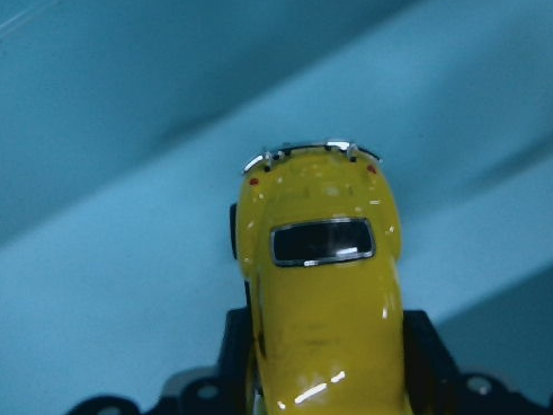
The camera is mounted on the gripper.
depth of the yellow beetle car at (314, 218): 14 cm
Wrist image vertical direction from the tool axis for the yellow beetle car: up
